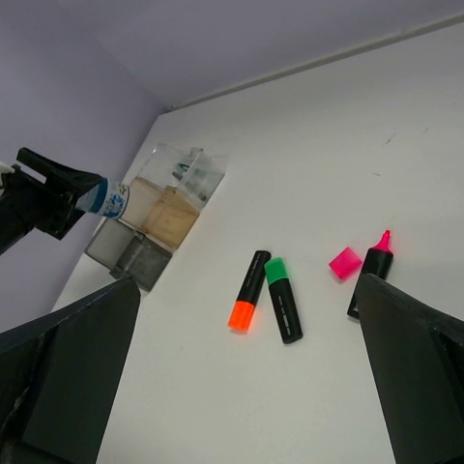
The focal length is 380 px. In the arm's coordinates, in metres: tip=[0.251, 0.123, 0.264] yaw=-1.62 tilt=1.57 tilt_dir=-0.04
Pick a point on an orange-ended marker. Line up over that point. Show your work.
Orange-ended marker: at (249, 290)
Going straight down, the gripper lands at: (430, 418)
Error right in the image: about -0.166 m
Error up in the image: about 0.167 m
Image right, in the arm's axes = (cos(yaw), sin(yaw)) = (cos(-1.62), sin(-1.62)) = (-0.049, -0.999)
Image up, in the arm's axes = (-sin(yaw), cos(yaw)) = (0.999, -0.049)
Move = error right * image right + error up * image up = -0.166 * (-0.049, -0.999) + 0.167 * (0.999, -0.049) = (0.175, 0.158) m
Goal = tip + move = (0.251, 0.123) + (0.175, 0.158) = (0.426, 0.281) m
Distance to move = sqrt(0.175^2 + 0.158^2) = 0.236 m
Lined up already (within 0.02 m)? 0.236 >= 0.02, so no
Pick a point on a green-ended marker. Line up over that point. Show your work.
Green-ended marker: at (282, 300)
Going straight down, the gripper lands at: (430, 418)
Error right in the image: about -0.120 m
Error up in the image: about 0.138 m
Image right, in the arm's axes = (cos(yaw), sin(yaw)) = (cos(-1.62), sin(-1.62)) = (-0.049, -0.999)
Image up, in the arm's axes = (-sin(yaw), cos(yaw)) = (0.999, -0.049)
Move = error right * image right + error up * image up = -0.120 * (-0.049, -0.999) + 0.138 * (0.999, -0.049) = (0.144, 0.113) m
Goal = tip + move = (0.251, 0.123) + (0.144, 0.113) = (0.395, 0.236) m
Distance to move = sqrt(0.144^2 + 0.113^2) = 0.183 m
Lined up already (within 0.02 m)? 0.183 >= 0.02, so no
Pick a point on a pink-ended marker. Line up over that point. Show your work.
Pink-ended marker: at (377, 259)
Going straight down, the gripper lands at: (430, 418)
Error right in the image: about -0.005 m
Error up in the image: about 0.146 m
Image right, in the arm's axes = (cos(yaw), sin(yaw)) = (cos(-1.62), sin(-1.62)) = (-0.049, -0.999)
Image up, in the arm's axes = (-sin(yaw), cos(yaw)) = (0.999, -0.049)
Move = error right * image right + error up * image up = -0.005 * (-0.049, -0.999) + 0.146 * (0.999, -0.049) = (0.146, -0.002) m
Goal = tip + move = (0.251, 0.123) + (0.146, -0.002) = (0.397, 0.121) m
Distance to move = sqrt(0.146^2 + (-0.002)^2) = 0.146 m
Lined up already (within 0.02 m)? 0.146 >= 0.02, so no
